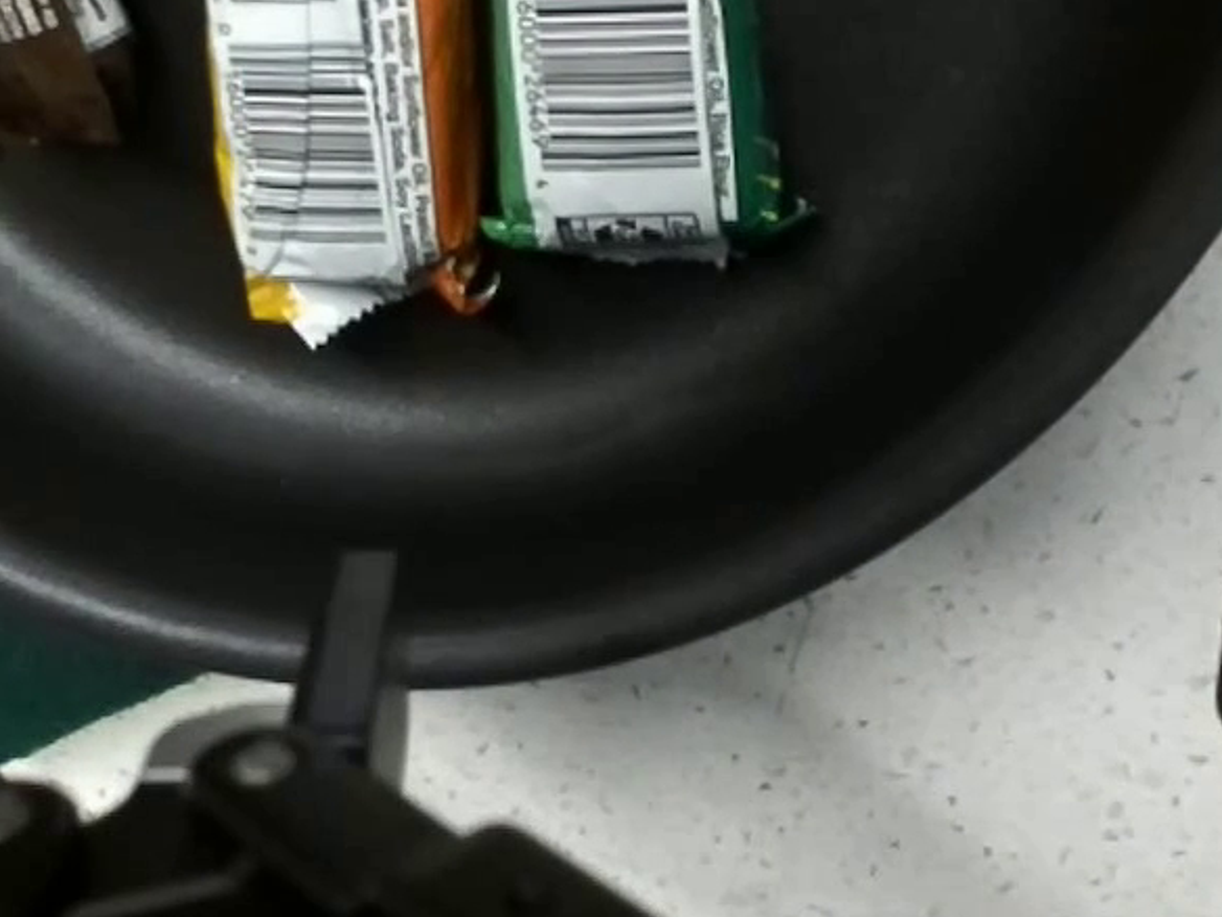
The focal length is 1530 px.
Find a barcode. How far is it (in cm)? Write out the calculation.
Pixel: (612, 107)
Edges: (535, 67), (694, 56)
Apparent size = √((694 − 535)² + (67 − 56)²) = 159 px
Physical size ≈ 2.3 cm
Depth = focal length × physical size / apparent size = 1530 × 2.3 / 159 = 22.1 cm
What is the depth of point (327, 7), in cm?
22.9
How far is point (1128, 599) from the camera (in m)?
0.27
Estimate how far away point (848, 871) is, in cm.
30.5
